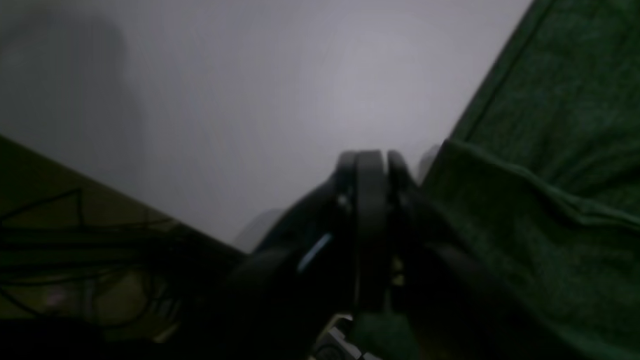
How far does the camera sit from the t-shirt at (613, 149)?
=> In this image, the depth of the t-shirt at (613, 149) is roughly 167 millimeters.
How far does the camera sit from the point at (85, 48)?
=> In this image, the depth of the point at (85, 48) is roughly 234 millimeters.
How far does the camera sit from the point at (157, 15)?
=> In this image, the depth of the point at (157, 15) is roughly 230 millimeters.
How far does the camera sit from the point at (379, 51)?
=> In this image, the depth of the point at (379, 51) is roughly 199 millimeters.
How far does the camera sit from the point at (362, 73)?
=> In this image, the depth of the point at (362, 73) is roughly 199 millimeters.
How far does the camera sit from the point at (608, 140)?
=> In this image, the depth of the point at (608, 140) is roughly 169 millimeters.
